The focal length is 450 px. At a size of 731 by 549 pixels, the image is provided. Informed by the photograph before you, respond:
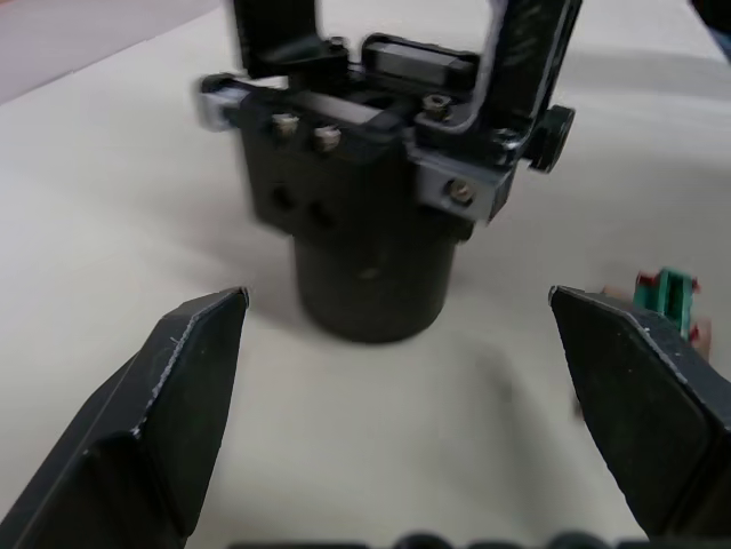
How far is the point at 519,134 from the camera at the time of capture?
8.2cm

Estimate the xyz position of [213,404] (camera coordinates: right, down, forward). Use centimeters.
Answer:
(-2.6, 2.3, 7.7)

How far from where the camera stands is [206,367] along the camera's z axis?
74mm

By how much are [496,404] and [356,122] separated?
77mm

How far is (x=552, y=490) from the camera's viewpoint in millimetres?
98

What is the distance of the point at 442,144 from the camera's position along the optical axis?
85 mm

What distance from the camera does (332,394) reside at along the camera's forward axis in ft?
0.38

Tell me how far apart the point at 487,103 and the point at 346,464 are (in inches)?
3.19

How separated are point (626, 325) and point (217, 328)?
70mm

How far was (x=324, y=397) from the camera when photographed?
115mm

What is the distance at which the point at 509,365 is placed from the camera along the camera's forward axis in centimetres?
12.4

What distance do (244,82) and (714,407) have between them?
4.36 inches

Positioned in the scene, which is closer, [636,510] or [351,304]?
[636,510]

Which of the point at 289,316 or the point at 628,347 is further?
the point at 289,316

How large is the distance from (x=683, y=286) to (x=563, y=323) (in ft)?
0.19

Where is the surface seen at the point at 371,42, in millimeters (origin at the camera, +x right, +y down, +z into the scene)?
(2, -58, 116)

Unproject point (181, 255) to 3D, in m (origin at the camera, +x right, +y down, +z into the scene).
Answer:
(-0.061, -0.004, 0.148)

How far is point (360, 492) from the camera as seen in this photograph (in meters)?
0.10

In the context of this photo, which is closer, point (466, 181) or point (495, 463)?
point (466, 181)

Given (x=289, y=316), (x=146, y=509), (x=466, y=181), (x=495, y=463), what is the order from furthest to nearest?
(x=289, y=316)
(x=495, y=463)
(x=466, y=181)
(x=146, y=509)

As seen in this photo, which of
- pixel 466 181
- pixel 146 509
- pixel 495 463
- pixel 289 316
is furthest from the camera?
pixel 289 316

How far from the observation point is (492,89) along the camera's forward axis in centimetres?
7.9

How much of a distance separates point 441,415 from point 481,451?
1.3 cm
